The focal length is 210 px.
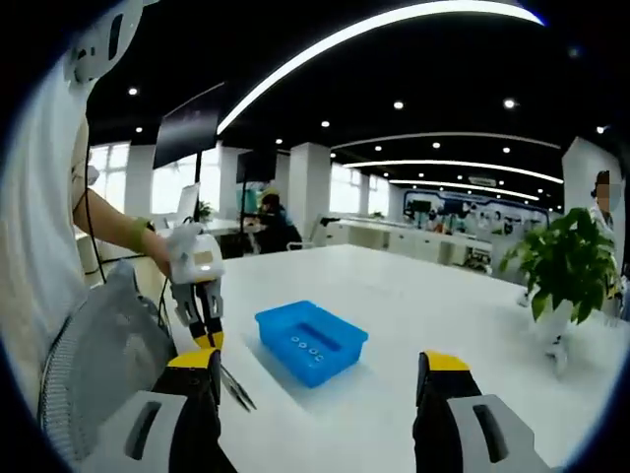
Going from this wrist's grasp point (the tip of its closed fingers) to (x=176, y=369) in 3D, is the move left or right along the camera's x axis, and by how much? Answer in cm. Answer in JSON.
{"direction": "left", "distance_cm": 9.5}

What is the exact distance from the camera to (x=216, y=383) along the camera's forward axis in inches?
4.17

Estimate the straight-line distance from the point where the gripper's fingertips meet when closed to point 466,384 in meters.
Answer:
0.095

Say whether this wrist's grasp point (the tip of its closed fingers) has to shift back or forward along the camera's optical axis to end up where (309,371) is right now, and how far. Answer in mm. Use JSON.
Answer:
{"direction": "forward", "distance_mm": 117}

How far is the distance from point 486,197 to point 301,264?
533.6 centimetres

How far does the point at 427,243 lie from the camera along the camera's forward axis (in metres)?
2.394

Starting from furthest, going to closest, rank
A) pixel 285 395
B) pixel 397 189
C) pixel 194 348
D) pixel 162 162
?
pixel 397 189 → pixel 162 162 → pixel 194 348 → pixel 285 395

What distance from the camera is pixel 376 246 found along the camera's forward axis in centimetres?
383.4

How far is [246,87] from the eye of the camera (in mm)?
2025

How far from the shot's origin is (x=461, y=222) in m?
4.019

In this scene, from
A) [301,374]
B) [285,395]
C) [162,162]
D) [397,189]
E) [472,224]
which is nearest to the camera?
[285,395]

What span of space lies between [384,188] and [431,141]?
199.7 cm

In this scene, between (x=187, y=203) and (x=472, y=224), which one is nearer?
(x=187, y=203)

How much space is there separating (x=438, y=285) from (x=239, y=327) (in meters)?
0.692

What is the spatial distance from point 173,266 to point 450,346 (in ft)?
1.637

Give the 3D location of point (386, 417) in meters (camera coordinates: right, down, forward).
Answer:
(0.088, 0.213, 0.196)

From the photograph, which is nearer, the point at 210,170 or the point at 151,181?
the point at 151,181

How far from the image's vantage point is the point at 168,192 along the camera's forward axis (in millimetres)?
3179

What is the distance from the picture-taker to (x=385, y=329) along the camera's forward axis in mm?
414

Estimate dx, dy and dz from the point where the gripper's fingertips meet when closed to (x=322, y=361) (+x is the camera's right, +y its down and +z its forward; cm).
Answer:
(0.2, 8.0, 12.0)

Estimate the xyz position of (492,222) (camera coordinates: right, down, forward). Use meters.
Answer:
(3.867, -0.662, 3.372)

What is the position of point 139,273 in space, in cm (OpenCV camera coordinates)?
(-252.2, 30.1, 213.2)

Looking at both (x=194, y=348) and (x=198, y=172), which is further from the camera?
(x=198, y=172)

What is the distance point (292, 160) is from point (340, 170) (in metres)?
1.334

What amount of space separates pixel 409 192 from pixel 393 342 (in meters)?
5.647

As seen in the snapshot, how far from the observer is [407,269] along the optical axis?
894mm

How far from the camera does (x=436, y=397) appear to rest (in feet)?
0.254
